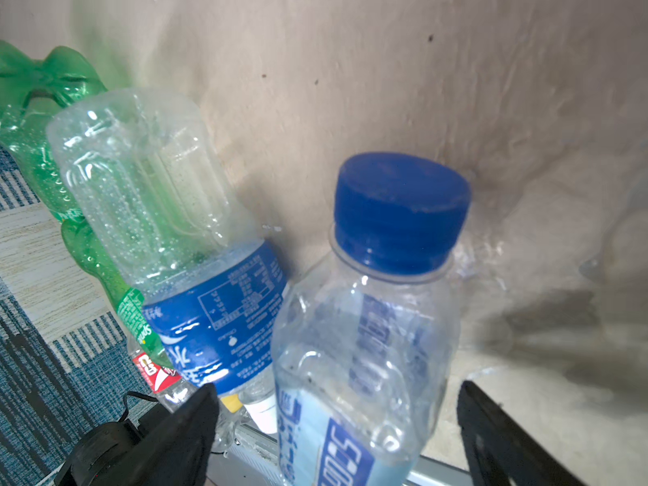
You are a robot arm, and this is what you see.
In a selfie-style mirrored version of this photo, is the green bottle at column 22, row 90 on the left side?
no

With two side-by-side cameras at this spot, which would have the smaller pixel offset between views: the blue cap at column 394, row 244 or the green bottle at column 22, row 90?
the green bottle

Under the rule 'ignore the green bottle at column 22, row 90 unless it is the nearer of it and the blue-labelled bottle at column 367, row 326 to the lens', is the green bottle at column 22, row 90 ignored?
yes

